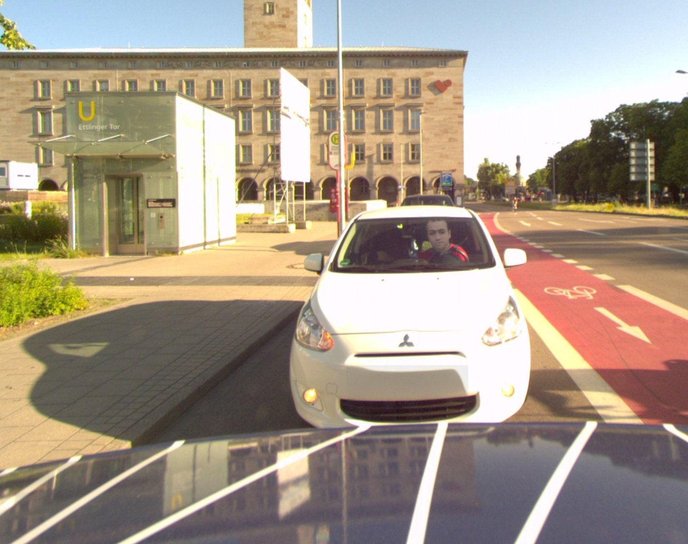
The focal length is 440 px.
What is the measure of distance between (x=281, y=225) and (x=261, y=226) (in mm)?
843

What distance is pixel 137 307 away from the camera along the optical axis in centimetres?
761

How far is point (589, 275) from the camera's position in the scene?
814 centimetres

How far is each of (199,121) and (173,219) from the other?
299 cm

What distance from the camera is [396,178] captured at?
197 ft

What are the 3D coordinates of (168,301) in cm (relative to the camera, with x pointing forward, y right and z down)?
(791, -262, 38)

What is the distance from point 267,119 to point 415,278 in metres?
56.9

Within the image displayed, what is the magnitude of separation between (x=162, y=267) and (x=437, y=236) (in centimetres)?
892

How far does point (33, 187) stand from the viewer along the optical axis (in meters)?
54.4

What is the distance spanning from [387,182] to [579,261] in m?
50.1

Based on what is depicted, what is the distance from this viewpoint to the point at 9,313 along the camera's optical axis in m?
6.16

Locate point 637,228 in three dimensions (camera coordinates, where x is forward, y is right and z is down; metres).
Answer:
(16.79, 12.71, -1.69)

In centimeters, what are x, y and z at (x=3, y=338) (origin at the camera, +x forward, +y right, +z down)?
(610, -365, 65)

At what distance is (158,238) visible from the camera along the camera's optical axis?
41.8ft

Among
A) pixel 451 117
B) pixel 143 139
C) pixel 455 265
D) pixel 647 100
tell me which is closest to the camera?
pixel 455 265

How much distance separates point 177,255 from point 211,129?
12.9 ft

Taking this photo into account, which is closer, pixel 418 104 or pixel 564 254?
pixel 564 254

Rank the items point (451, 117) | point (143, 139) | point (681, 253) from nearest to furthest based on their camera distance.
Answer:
point (681, 253) → point (143, 139) → point (451, 117)

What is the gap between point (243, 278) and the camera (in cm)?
962

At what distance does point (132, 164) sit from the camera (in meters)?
12.5

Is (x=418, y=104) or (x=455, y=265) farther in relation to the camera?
(x=418, y=104)

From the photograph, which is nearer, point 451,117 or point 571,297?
point 571,297

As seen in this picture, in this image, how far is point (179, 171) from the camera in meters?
12.5
